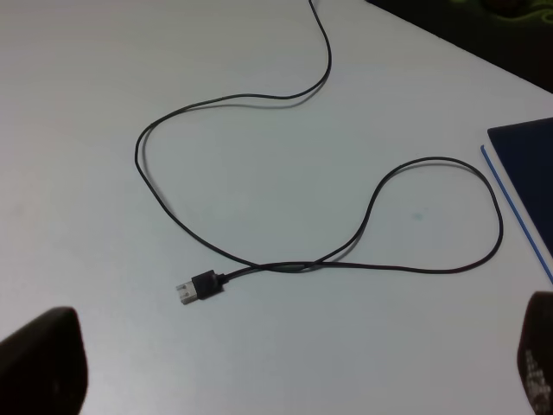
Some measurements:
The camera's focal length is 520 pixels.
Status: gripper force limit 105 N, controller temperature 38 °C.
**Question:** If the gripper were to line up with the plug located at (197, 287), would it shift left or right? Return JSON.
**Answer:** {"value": "left"}

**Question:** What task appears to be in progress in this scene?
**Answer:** Possibly picking up or handling a cable

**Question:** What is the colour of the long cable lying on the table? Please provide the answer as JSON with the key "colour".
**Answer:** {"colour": "black"}

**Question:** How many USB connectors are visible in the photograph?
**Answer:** One connector

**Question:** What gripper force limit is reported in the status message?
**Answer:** The reported gripper force limit is 105 N.

